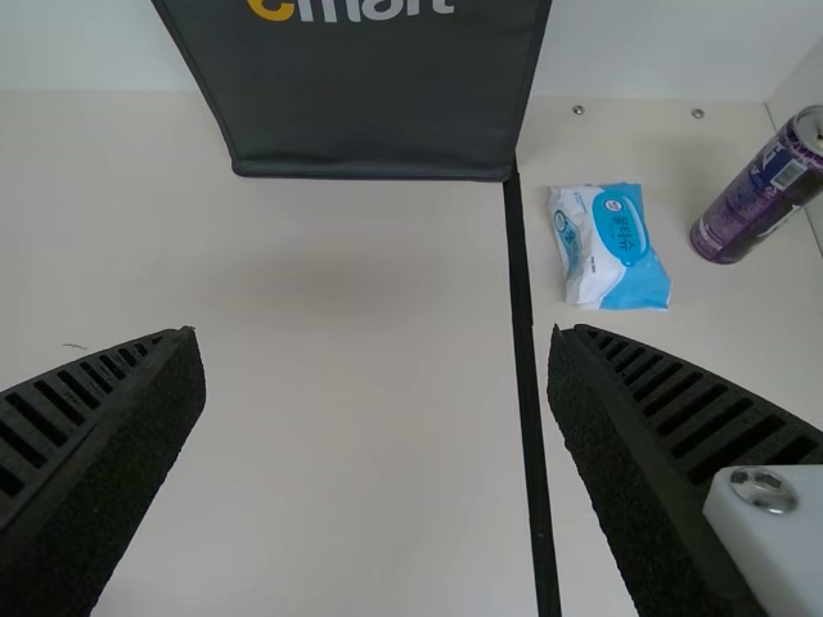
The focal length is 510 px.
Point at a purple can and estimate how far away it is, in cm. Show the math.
Pixel: (759, 187)
Opposite edges: (746, 166), (795, 210)
Size in pixels = √((795 − 746)² + (210 − 166)²) = 66 px
True size ≈ 5.3 cm
Distance = focal length × true size / size in pixels = 510 × 5.3 / 66 = 41.0 cm
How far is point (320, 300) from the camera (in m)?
0.480
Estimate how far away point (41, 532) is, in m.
0.062
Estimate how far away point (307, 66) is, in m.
0.423
